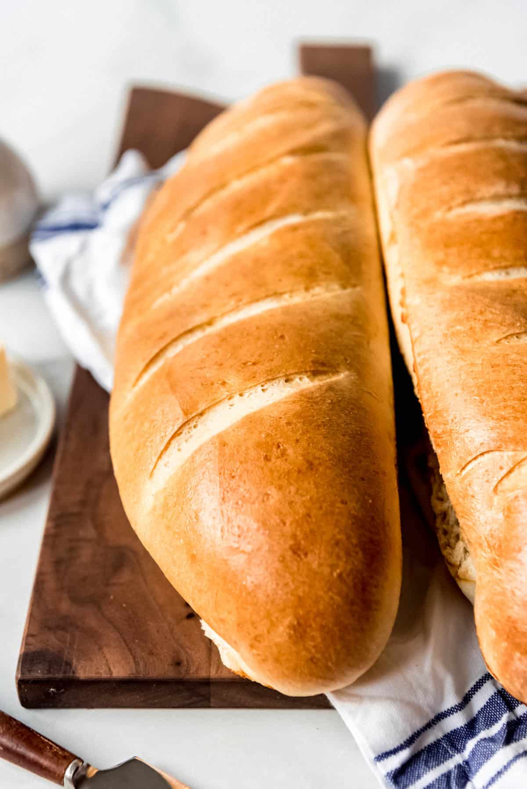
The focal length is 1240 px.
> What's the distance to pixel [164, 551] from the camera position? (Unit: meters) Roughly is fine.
0.54 m
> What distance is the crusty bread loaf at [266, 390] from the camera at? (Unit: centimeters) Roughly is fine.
55 cm
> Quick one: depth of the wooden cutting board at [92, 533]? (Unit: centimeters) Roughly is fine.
60 cm
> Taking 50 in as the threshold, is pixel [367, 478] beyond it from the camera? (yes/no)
No
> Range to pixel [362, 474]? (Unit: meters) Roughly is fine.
0.53 m
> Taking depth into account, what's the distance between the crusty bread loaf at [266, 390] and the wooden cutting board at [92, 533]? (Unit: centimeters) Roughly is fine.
12 cm
